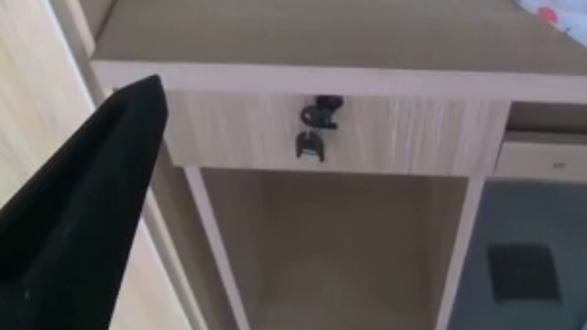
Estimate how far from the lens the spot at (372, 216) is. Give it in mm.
~986 millimeters
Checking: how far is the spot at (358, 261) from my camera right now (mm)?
~948 millimeters
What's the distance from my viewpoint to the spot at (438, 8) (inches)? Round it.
~19 inches
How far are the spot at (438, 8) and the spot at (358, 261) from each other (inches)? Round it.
~21 inches
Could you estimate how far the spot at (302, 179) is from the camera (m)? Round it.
~1.03 meters
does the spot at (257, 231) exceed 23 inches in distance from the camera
yes
